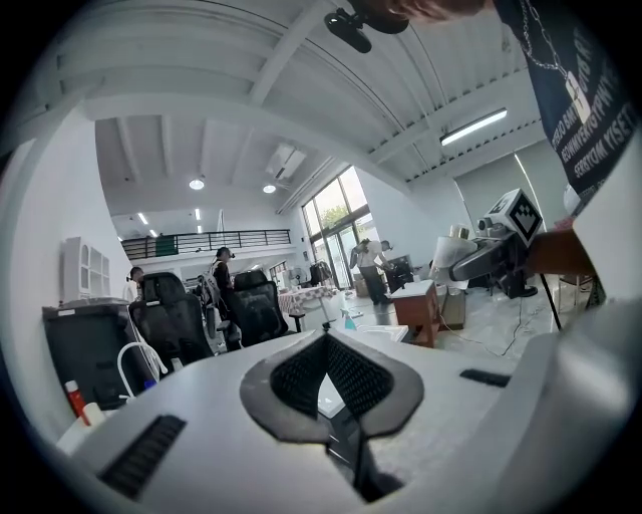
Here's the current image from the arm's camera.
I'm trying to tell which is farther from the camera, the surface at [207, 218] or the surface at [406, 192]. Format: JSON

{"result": "surface at [207, 218]"}

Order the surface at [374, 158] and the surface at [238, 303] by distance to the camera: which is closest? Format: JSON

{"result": "surface at [238, 303]"}

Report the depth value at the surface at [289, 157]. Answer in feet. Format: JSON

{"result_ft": 15.6}

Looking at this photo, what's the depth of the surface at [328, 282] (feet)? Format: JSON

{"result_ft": 20.1}

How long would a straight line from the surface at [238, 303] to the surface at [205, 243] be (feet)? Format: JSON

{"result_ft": 18.8}

